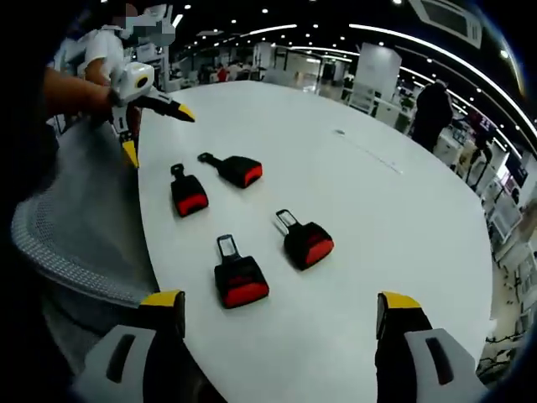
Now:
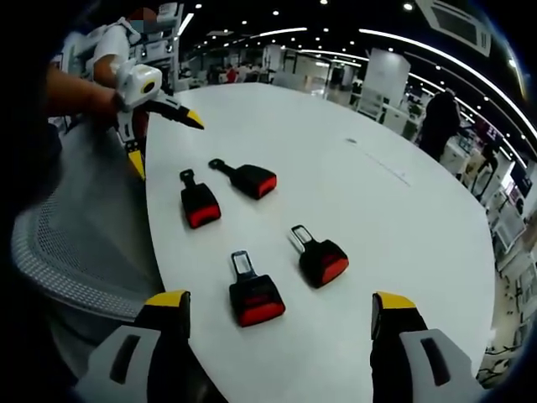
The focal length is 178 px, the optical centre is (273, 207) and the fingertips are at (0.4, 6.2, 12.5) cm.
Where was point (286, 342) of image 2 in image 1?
[272, 324]
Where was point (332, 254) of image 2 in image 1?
[316, 236]
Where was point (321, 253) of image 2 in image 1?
[306, 236]
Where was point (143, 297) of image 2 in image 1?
[133, 282]
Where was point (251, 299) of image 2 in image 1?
[234, 279]
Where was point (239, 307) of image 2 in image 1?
[224, 288]
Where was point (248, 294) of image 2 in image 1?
[232, 275]
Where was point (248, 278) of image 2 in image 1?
[233, 259]
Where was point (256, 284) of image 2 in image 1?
[240, 265]
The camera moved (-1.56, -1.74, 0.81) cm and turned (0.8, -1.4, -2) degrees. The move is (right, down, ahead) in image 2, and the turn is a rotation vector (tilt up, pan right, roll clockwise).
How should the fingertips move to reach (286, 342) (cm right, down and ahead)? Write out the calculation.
In image 1: (272, 324)
Lens distortion: too large to triangulate
Estimated depth ≈ 15.0 cm
Right of the camera ≈ 1.4 cm
Down from the camera ≈ 14.3 cm
From the fingertips = (right, down, depth) - fingertips = (1.4, 14.3, 15.0) - (0.4, 6.2, 12.5) = (1.0, 8.1, 2.5) cm
If I closed now, would that point be between the fingertips? no
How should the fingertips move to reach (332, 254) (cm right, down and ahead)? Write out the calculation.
In image 1: (316, 236)
Lens distortion: too large to triangulate
Estimated depth ≈ 19.5 cm
Right of the camera ≈ 6.9 cm
Down from the camera ≈ 5.5 cm
From the fingertips = (right, down, depth) - fingertips = (6.9, 5.5, 19.5) - (0.4, 6.2, 12.5) = (6.5, -0.7, 7.0) cm
If I closed now, would that point be between the fingertips? no
